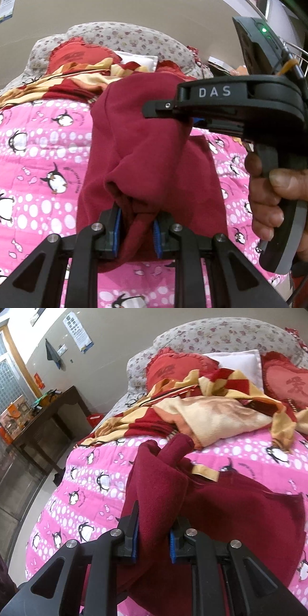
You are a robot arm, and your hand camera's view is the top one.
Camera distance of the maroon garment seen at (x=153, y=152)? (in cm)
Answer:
Roughly 9 centimeters
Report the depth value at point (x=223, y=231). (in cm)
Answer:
Roughly 15 centimeters
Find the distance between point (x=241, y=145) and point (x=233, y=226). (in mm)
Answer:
Roughly 396 millimeters
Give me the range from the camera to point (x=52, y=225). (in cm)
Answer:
Roughly 16 centimeters
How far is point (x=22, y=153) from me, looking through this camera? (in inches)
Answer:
Roughly 8 inches
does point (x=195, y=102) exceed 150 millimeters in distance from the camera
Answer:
Nope
